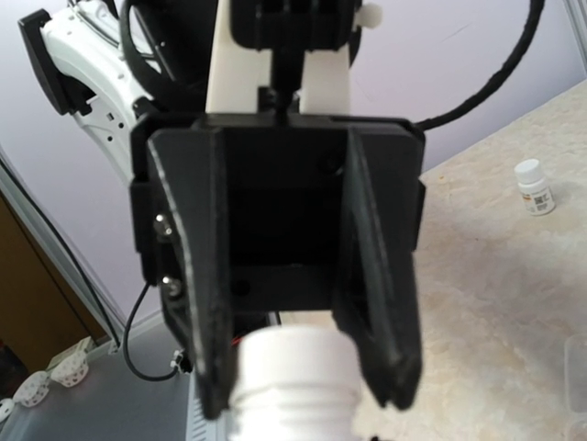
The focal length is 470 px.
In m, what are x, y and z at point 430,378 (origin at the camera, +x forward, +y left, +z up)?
(0.380, -0.121, -0.135)

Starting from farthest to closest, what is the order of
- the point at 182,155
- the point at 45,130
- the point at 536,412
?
the point at 45,130 > the point at 536,412 > the point at 182,155

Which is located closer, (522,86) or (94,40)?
(94,40)

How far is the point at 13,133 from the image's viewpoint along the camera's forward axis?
687 mm

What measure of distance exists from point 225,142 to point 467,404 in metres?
0.304

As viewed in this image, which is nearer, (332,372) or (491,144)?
(332,372)

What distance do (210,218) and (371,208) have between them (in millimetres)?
39

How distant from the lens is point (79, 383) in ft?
2.337

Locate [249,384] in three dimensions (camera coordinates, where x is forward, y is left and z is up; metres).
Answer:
(0.080, 0.007, -0.029)

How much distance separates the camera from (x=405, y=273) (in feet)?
0.330

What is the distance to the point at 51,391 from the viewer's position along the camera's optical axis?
739 millimetres

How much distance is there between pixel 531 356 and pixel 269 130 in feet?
1.039

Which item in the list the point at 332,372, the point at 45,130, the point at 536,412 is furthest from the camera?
the point at 45,130

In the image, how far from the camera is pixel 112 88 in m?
0.314

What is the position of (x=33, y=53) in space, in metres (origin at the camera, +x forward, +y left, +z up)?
(0.382, 0.233, 0.152)

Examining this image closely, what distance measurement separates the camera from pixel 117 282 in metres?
0.788

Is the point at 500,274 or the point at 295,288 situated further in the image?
the point at 500,274

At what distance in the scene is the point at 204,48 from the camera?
199 millimetres

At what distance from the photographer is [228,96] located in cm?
16.1

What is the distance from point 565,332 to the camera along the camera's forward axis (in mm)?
342

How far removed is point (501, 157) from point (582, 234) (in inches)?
10.39

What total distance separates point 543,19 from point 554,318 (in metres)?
0.654

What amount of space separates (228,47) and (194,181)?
0.065 m
